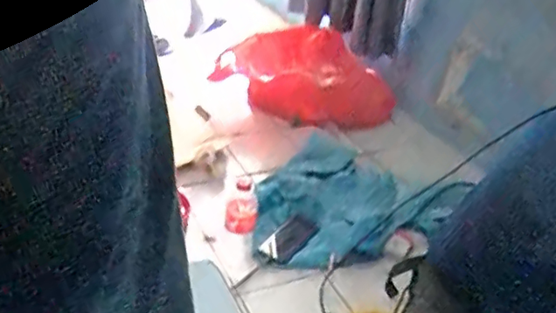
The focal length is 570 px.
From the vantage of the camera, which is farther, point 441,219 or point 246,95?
point 246,95

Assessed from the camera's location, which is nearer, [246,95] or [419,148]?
[419,148]

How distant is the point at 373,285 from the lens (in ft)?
4.063

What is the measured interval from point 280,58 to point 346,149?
0.488m

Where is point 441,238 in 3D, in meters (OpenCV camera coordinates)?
(0.390, 0.194, 1.349)

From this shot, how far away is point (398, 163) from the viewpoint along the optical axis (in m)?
1.620

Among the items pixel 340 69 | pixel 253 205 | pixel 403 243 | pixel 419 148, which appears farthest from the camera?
pixel 340 69

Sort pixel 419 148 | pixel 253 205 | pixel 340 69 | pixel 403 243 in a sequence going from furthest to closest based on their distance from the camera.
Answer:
pixel 340 69, pixel 419 148, pixel 403 243, pixel 253 205

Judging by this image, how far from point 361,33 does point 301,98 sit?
38.0 cm

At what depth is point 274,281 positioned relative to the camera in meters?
1.246

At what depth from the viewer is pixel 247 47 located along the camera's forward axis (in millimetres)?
1977

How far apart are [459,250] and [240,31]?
109.4 cm

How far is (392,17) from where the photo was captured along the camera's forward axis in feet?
6.153

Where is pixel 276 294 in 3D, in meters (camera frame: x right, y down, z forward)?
(-0.003, 0.296, 1.220)

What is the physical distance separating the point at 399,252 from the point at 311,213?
224mm

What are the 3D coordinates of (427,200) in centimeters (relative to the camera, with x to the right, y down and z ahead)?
(37.7, 11.1, 142.6)

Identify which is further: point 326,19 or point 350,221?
point 326,19

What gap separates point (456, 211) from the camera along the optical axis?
53.46 inches

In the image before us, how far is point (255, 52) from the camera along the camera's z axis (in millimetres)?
1954

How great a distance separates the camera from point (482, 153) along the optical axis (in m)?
1.457

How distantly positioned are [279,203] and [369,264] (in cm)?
26.8

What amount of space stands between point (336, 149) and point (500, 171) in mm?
460

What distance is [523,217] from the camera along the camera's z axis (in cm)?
124.0
